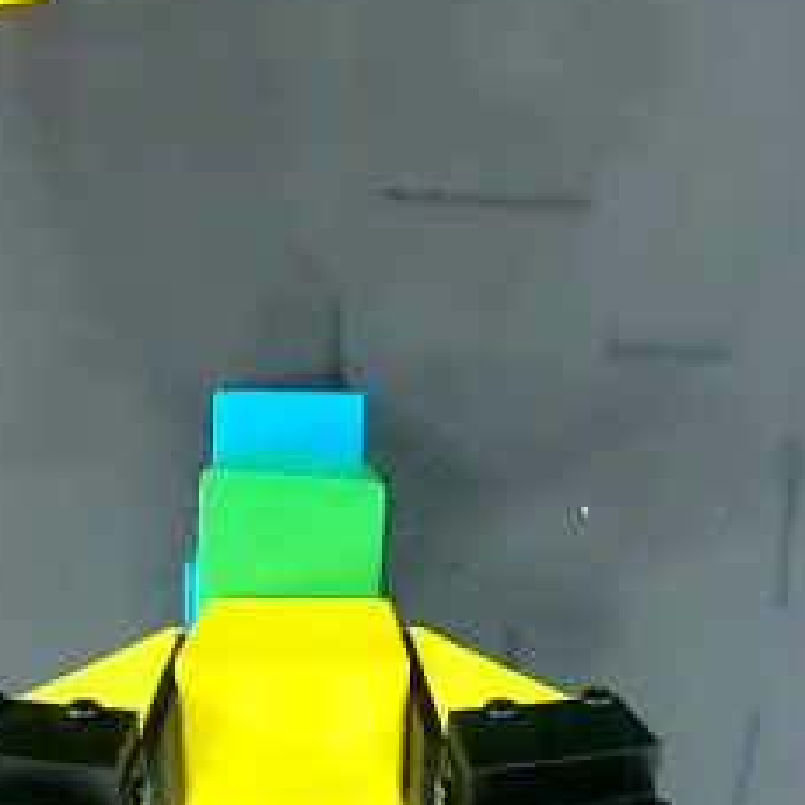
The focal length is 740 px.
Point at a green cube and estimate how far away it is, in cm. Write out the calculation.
Location: (278, 537)
Edge pixels: (202, 533), (384, 541)
Size in the image = sqrt((384 - 202)**2 + (541 - 533)**2) = 182 px
Real size ~ 2.9 cm
Depth = focal length * real size / size in the image = 740 * 2.9 / 182 = 11.8 cm
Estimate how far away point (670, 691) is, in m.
0.172
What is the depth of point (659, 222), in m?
0.173
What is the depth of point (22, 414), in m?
0.174
